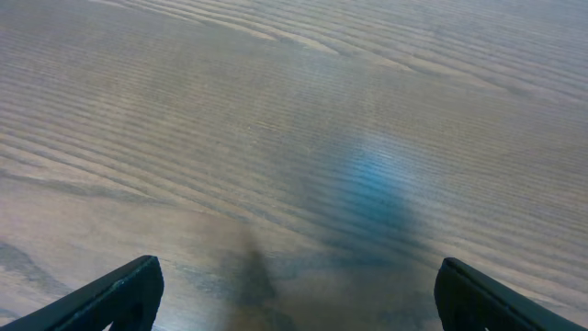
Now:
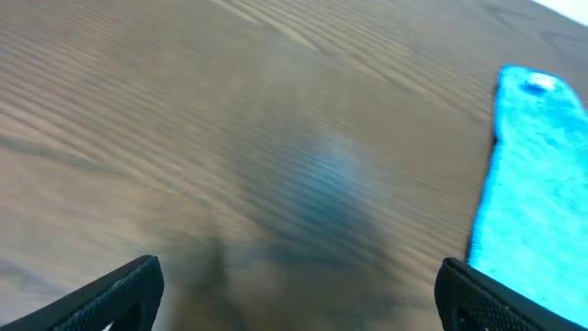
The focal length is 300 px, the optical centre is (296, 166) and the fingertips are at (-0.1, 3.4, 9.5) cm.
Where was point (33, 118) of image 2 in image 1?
[89, 163]
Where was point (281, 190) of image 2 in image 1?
[318, 198]
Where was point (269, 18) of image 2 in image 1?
[284, 32]
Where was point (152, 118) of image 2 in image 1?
[189, 146]
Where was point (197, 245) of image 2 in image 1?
[244, 262]
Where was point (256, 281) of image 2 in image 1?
[305, 291]
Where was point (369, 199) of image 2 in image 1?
[411, 194]
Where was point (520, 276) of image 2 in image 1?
out of view
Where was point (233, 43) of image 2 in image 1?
[253, 63]
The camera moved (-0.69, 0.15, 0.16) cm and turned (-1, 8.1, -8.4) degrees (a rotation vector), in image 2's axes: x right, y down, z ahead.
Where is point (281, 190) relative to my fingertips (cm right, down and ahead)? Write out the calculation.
In image 1: (318, 198)
Lens distortion: small
With the camera's turn undone = (318, 198) rotated by (1, -8.1, 8.4) degrees = (271, 193)
Parallax in x = 271 − 281 = -10 px
Pixels from centre = 271 − 296 = -25 px
Depth = (focal length × move right − pixels from centre × move ahead) / parallax = (300 × (-0.69) − (-25) × 0.16) / (-10) = (-207 − (-4)) / (-10) = -203 / (-10) = 20.3 cm
Right of the camera = (x − centre x) × depth / focal length = (281 − 296) × 20.3 / 300 = -1.0 cm
Down from the camera = (y − centre y) × depth / focal length = (190 − 166) × 20.3 / 300 = 1.6 cm
Offset = (right, down, depth) − fingertips = (-1.0, 1.6, 20.3) − (-0.1, 3.4, 9.5) = (-0.9, -1.8, 10.8) cm
Is that point where the fingertips would close? no
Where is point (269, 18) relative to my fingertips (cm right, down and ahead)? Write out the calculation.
In image 1: (284, 32)
Lens distortion: small
With the camera's turn undone = (284, 32) rotated by (1, -8.1, 8.4) degrees = (262, 21)
Parallax in x = 262 − 269 = -7 px, too small to triangulate
Depth ≈ 28.4 cm
Right of the camera = (x − centre x) × depth / focal length = (269 − 296) × 28.4 / 300 = -2.6 cm
Down from the camera = (y − centre y) × depth / focal length = (18 − 166) × 28.4 / 300 = -14.0 cm
Offset = (right, down, depth) − fingertips = (-2.6, -14.0, 28.4) − (-0.1, 3.4, 9.5) = (-2.5, -17.4, 18.9) cm
Is that point where the fingertips would close? no
